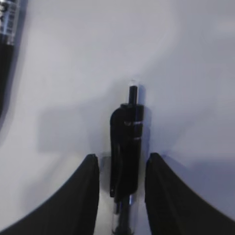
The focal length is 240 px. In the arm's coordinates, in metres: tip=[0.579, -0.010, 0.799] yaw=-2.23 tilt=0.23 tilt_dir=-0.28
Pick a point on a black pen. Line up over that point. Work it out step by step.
Black pen: at (125, 148)
Where the gripper would land: (121, 160)
Error right in the image ≈ 0.002 m
Error up in the image ≈ 0.008 m
Image right, in the arm's axes = (cos(yaw), sin(yaw)) = (cos(-2.23), sin(-2.23)) = (-0.612, -0.790)
Image up, in the arm's axes = (-sin(yaw), cos(yaw)) = (0.790, -0.612)
Move = error right · image right + error up · image up = 0.002 · (-0.612, -0.790) + 0.008 · (0.790, -0.612) = (0.005, -0.006) m
Goal = tip + move = (0.579, -0.010) + (0.005, -0.006) = (0.584, -0.016) m
Distance to move = √(0.005² + (-0.006)²) = 0.008 m
Lined up before the move (within 0.02 m)? 0.008 < 0.02, so yes
